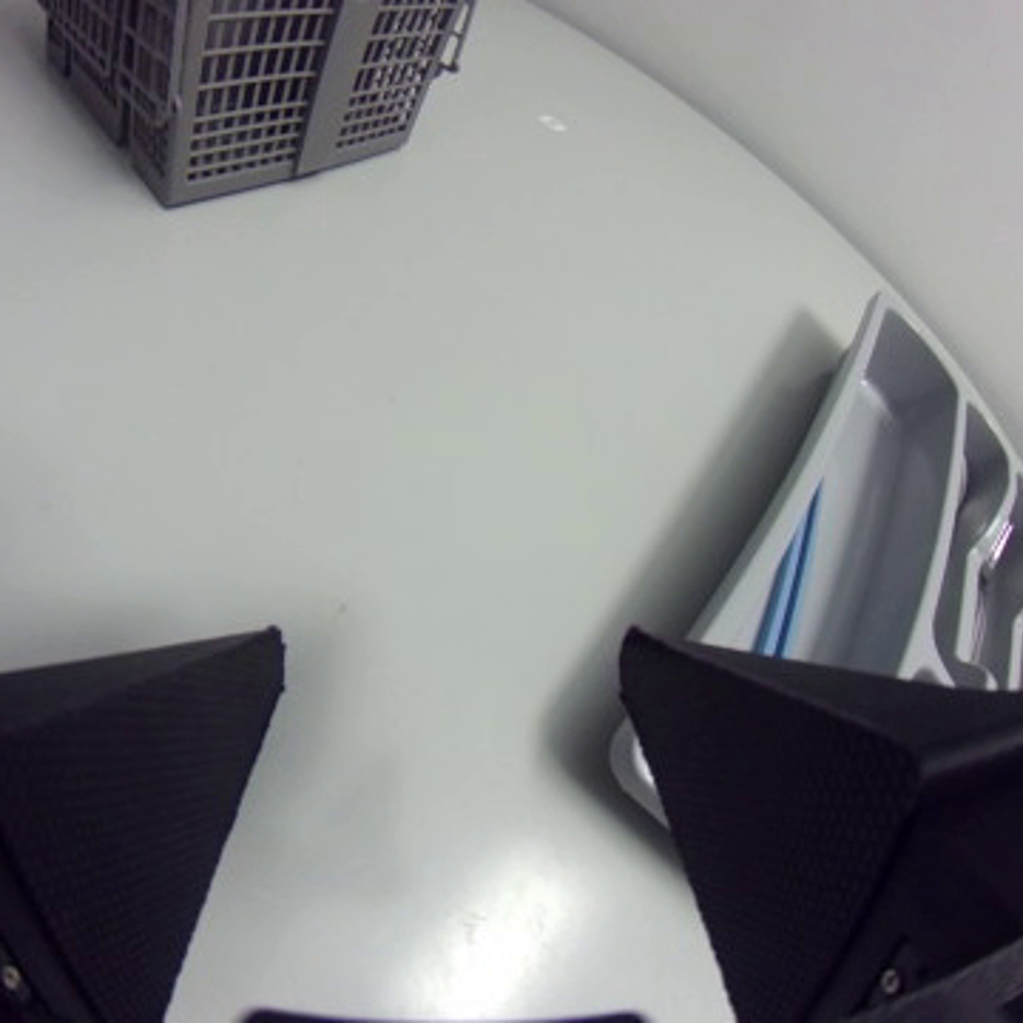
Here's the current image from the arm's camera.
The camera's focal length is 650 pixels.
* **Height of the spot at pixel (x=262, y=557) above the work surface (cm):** 0.0
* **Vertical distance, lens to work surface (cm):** 18.2
